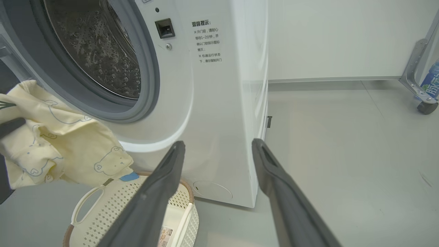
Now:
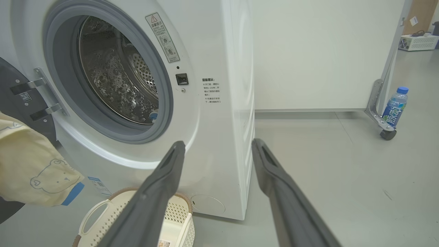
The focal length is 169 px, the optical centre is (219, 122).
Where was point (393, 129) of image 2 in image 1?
[435, 101]
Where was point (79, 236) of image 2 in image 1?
[71, 226]
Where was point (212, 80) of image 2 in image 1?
[207, 23]
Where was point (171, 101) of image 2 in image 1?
[156, 64]
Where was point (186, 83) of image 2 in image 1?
[172, 34]
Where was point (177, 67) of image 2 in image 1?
[156, 9]
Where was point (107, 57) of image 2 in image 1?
[86, 18]
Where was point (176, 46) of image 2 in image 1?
out of view
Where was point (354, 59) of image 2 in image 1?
[395, 12]
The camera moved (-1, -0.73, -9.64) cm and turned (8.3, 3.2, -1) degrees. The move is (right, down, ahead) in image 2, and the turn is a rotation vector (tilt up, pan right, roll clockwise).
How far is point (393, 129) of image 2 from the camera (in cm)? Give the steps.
In image 1: (435, 101)
Lens distortion: too large to triangulate
Depth by eye: about 68.4 cm
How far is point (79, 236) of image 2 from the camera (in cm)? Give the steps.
In image 1: (71, 226)
Lens distortion: too large to triangulate
Depth by eye: about 43.2 cm
